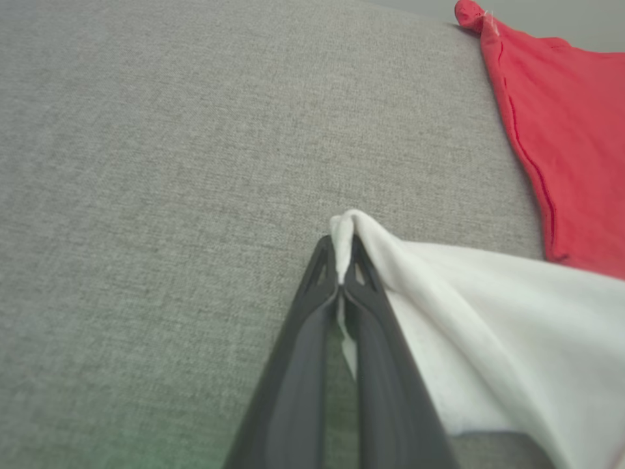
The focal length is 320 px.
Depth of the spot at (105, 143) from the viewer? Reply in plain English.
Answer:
The depth is 13.0 cm.
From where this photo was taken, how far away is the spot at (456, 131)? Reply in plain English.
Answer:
It's 15.5 cm away.
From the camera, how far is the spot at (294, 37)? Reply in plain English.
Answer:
19.5 cm, roughly.
